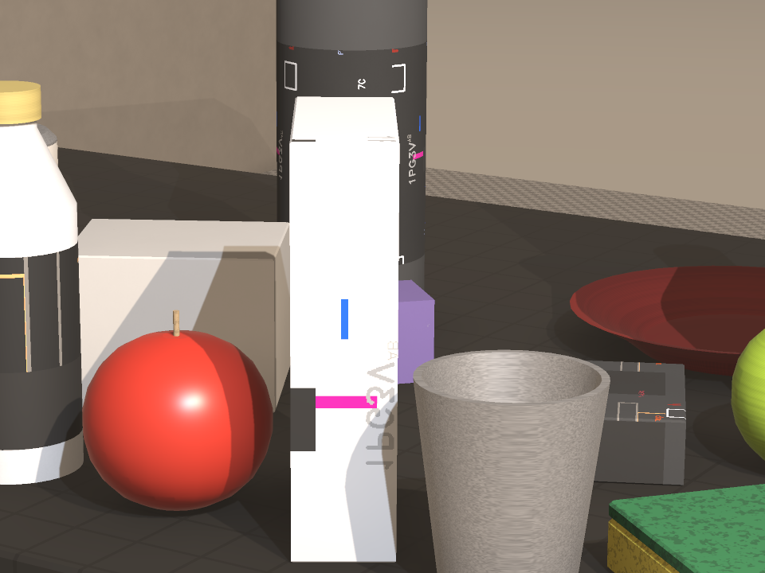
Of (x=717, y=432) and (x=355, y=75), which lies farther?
(x=355, y=75)

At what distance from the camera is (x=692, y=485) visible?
3.183 ft

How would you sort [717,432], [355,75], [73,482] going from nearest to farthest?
[73,482] < [717,432] < [355,75]

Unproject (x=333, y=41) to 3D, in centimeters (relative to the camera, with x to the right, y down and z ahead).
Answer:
(-2.4, -12.0, 113.9)

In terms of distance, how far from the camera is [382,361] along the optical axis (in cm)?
86.1

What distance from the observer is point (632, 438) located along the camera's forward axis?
38.04 inches

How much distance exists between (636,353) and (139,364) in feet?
1.107

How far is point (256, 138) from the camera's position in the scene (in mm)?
6122

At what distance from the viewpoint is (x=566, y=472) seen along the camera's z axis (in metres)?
0.814

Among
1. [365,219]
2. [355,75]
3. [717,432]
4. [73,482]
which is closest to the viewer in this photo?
[365,219]

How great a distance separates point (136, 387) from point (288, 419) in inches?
6.38

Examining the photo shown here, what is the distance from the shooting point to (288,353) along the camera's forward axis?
1125mm

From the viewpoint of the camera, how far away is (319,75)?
3.758 ft

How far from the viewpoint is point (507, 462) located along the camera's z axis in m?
0.806

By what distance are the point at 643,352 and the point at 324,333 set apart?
1.129 ft

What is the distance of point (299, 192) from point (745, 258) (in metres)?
0.575

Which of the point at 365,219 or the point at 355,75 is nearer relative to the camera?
the point at 365,219

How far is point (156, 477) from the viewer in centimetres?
90.6

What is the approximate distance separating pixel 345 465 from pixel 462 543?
6.8 centimetres

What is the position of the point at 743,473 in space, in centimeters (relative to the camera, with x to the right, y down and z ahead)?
(15.3, 7.9, 98.7)

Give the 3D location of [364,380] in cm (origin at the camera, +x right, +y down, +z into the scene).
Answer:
(-0.7, 3.5, 86.3)

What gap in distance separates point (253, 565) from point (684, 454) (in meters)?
0.225

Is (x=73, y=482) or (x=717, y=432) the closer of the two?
(x=73, y=482)
